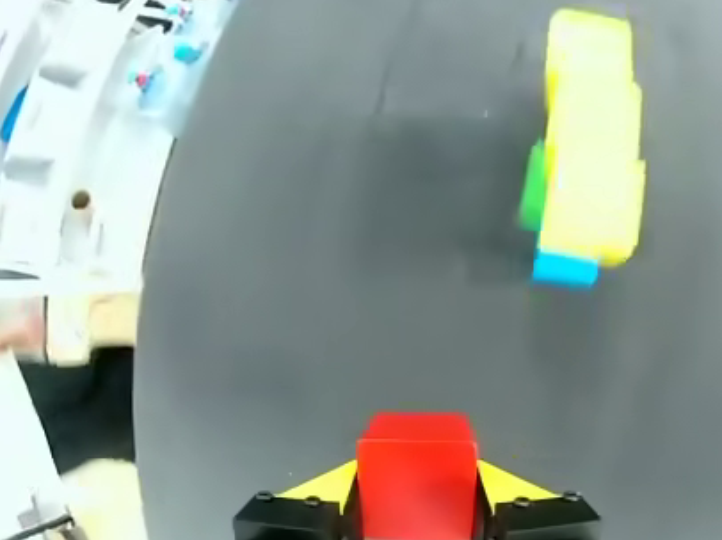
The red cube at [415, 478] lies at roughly 0.08 meters from the camera.
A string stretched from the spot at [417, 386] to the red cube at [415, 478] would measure 0.13 meters.
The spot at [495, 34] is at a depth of 0.21 meters.
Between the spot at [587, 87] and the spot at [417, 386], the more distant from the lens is the spot at [417, 386].
